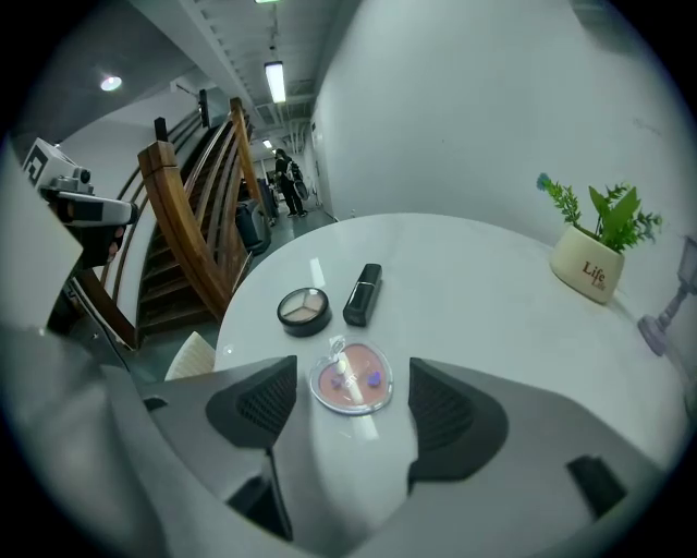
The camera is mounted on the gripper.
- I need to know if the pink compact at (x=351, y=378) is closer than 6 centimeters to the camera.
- no
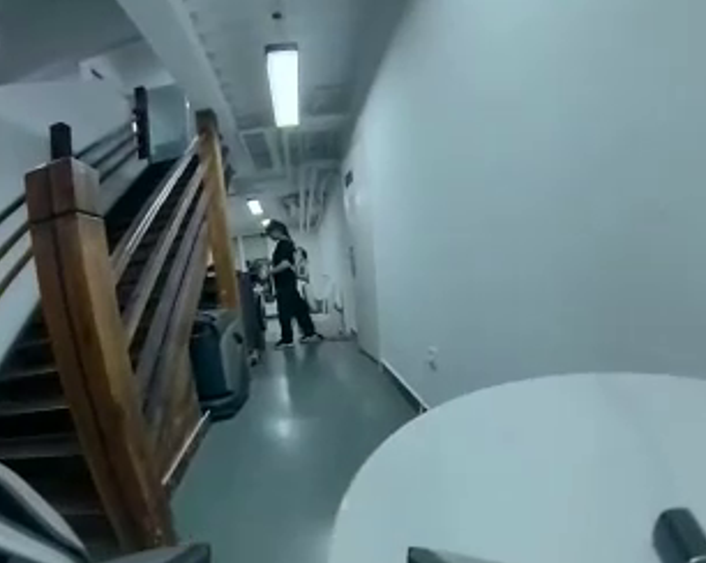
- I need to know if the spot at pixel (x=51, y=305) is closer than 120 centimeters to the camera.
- yes
